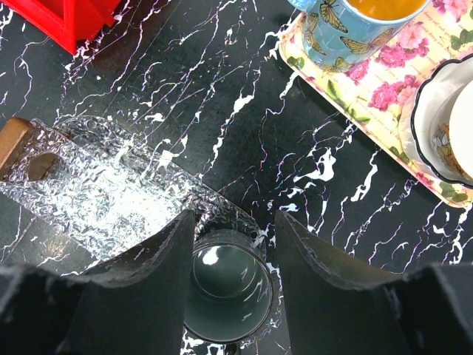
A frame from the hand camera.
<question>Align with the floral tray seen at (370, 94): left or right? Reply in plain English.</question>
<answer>Aligning the TCP with the floral tray seen at (370, 94) requires a shift to the right.</answer>
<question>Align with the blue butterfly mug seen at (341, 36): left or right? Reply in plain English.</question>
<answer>Aligning the TCP with the blue butterfly mug seen at (341, 36) requires a shift to the right.</answer>
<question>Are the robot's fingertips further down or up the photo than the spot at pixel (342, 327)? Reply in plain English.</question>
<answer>In the photo, the robot's fingertips appear further up.</answer>
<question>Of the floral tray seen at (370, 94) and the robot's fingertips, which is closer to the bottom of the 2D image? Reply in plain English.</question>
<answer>The robot's fingertips are nearer the bottom of the 2D image than the floral tray seen at (370, 94).</answer>
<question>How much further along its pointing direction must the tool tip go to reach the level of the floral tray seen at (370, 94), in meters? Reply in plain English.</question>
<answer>Only counting the approach direction, the floral tray seen at (370, 94) is forward of the fingertip plane by 0.217 meters.</answer>
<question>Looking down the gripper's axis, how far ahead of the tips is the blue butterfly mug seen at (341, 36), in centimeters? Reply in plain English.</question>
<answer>For the fingertips to be even with the blue butterfly mug seen at (341, 36), the arm must advance 18.7 centimeters.</answer>
